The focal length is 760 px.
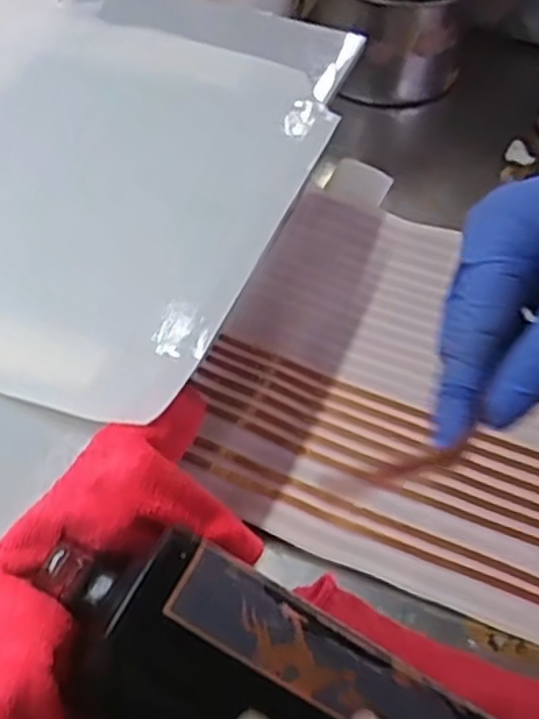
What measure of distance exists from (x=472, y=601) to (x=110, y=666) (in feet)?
0.762

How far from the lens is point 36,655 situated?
0.805ft

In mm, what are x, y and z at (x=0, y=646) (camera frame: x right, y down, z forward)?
(-93, 99, 244)

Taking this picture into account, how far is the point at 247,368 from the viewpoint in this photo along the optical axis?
0.513 metres

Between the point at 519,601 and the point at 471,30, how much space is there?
1.894 ft

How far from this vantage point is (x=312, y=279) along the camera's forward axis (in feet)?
1.881

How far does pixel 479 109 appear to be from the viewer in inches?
29.43

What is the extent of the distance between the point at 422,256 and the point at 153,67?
0.231m

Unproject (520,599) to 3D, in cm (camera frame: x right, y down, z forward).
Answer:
(13.9, 13.6, 42.0)

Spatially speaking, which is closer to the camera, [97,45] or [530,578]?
[530,578]

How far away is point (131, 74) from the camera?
0.528m

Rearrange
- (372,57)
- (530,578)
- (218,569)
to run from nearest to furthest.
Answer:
1. (218,569)
2. (530,578)
3. (372,57)

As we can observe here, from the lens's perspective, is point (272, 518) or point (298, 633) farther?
point (272, 518)

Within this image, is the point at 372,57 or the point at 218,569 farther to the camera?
the point at 372,57

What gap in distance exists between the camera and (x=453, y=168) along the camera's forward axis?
0.727m

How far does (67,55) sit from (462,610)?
0.432 metres

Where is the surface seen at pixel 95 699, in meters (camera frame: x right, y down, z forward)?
(-0.063, 0.123, 0.255)

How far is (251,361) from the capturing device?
0.518 metres

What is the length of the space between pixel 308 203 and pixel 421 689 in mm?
420

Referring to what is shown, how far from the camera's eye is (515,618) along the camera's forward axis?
1.355ft

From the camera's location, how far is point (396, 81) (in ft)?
2.347

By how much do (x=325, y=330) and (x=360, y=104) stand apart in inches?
10.77

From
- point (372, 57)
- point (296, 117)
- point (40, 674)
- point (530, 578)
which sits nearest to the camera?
point (40, 674)
